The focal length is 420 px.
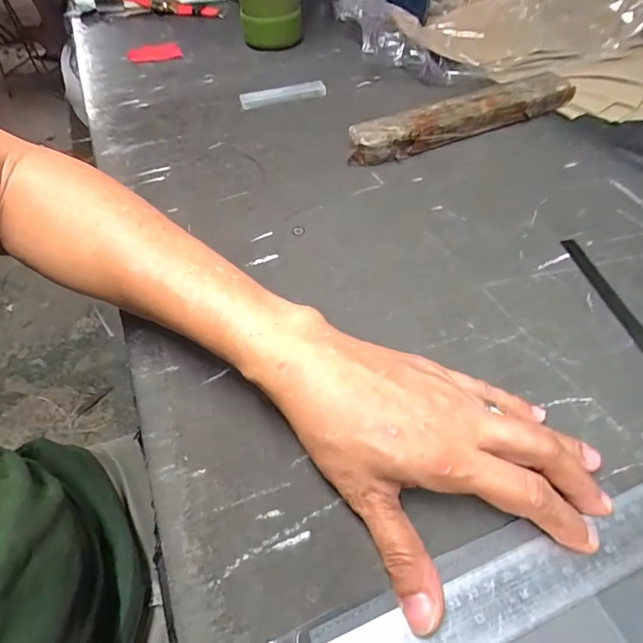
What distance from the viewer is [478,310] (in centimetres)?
31.2

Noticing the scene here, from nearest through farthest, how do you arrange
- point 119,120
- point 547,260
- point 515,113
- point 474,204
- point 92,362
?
point 547,260 < point 474,204 < point 515,113 < point 119,120 < point 92,362

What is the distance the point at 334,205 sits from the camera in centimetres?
40.0

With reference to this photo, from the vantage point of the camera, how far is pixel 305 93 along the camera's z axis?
0.546 metres

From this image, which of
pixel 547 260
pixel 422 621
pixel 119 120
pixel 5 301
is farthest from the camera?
pixel 5 301

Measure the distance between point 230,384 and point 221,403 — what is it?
14 mm

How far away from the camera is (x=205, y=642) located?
193 mm

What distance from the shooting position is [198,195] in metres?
0.420

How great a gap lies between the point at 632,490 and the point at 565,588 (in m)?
0.069

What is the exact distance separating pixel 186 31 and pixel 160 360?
29.24 inches

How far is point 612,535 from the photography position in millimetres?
212

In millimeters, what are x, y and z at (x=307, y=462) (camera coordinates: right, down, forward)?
(-8, 83, 245)

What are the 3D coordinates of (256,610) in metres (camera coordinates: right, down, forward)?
(-0.031, 0.139, 0.200)

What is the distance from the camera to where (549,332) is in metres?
0.300

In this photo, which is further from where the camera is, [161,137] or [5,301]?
[5,301]

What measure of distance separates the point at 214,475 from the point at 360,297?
16.4cm

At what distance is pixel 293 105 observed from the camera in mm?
535

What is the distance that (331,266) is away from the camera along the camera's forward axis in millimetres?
348

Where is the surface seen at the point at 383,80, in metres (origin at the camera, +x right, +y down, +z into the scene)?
(0.086, -0.332, 0.575)

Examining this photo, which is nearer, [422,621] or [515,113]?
[422,621]

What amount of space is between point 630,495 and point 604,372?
8.1cm

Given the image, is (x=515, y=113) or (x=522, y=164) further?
(x=515, y=113)

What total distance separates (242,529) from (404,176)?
35.6 centimetres
